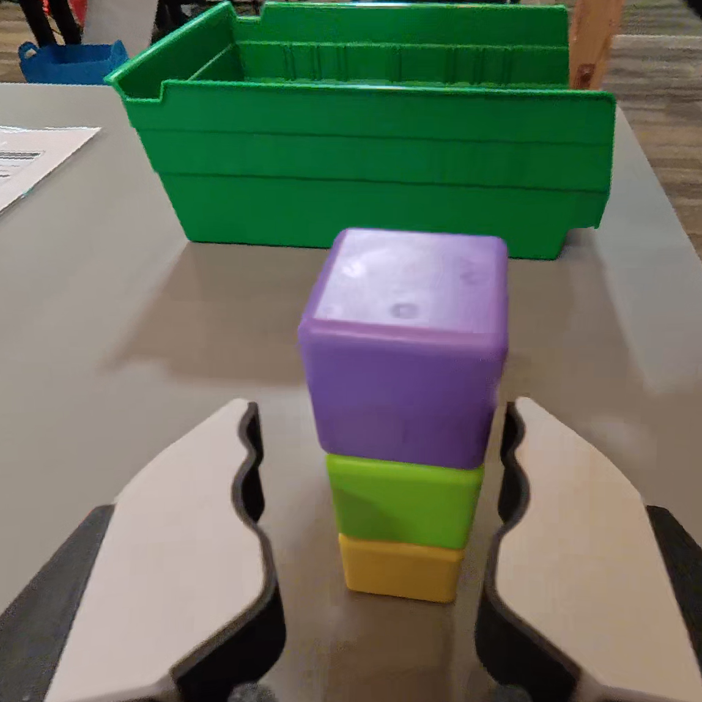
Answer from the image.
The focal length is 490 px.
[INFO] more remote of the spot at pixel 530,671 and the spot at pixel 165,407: spot at pixel 165,407
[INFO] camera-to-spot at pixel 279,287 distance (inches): 13.4
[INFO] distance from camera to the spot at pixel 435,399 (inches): 4.1
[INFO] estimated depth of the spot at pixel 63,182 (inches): 19.0
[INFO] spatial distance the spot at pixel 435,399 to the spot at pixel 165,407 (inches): 7.7
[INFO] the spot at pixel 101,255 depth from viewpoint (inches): 15.1
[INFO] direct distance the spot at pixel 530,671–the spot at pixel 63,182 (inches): 21.0
